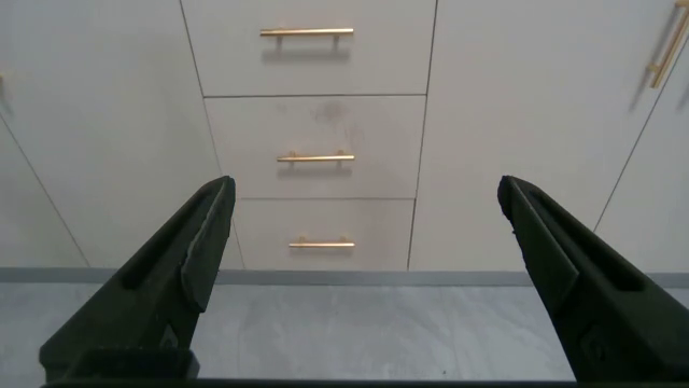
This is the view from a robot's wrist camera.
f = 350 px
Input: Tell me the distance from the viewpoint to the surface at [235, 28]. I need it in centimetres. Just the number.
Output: 57.1
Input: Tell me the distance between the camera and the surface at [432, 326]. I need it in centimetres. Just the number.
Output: 86.5
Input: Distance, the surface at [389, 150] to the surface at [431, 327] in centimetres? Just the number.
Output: 46.6
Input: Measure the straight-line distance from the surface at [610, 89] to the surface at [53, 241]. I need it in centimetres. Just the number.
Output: 130.3
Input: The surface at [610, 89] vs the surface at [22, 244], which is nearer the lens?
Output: surface at [610, 89]
